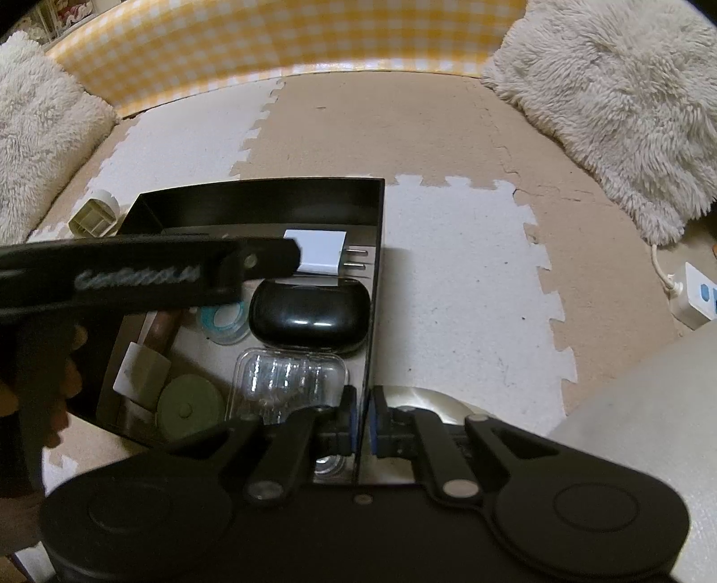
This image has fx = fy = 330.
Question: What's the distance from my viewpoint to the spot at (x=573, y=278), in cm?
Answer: 24.3 centimetres

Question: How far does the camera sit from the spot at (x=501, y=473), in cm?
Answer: 6.1 centimetres

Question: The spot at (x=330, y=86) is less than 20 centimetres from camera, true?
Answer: no

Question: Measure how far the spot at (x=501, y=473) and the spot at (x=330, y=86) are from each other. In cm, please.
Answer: 51.2 centimetres

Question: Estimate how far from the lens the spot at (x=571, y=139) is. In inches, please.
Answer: 11.6 inches

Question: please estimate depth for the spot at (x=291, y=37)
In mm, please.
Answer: 372 millimetres

